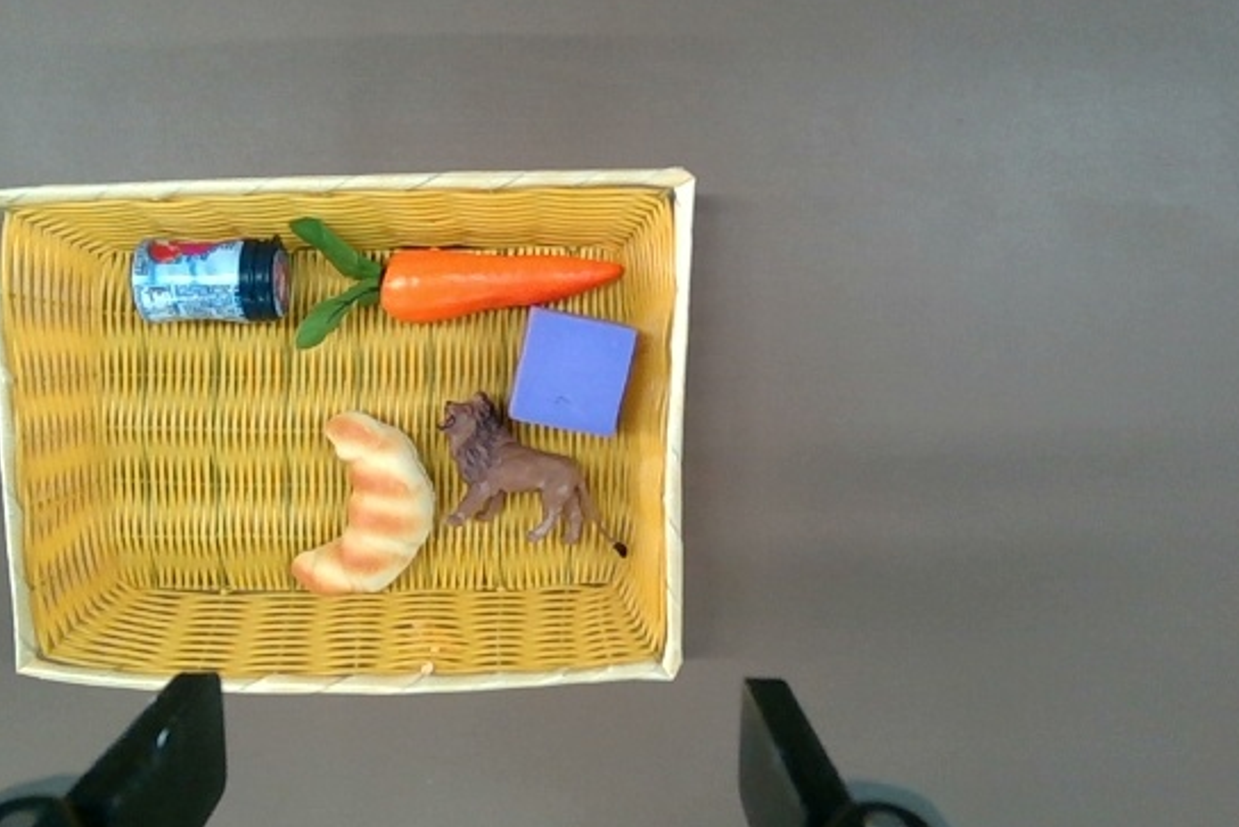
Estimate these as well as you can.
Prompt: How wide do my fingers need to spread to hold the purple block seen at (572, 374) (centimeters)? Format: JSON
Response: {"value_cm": 6}

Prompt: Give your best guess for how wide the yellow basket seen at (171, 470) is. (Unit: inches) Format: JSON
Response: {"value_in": 15}

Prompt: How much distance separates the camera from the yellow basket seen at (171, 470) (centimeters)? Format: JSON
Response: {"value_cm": 55}

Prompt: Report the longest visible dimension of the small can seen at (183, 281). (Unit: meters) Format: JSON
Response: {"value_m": 0.08}

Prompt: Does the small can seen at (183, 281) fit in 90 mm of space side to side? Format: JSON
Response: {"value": true}

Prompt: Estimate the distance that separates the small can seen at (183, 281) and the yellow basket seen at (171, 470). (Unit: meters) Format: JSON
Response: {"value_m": 0.13}

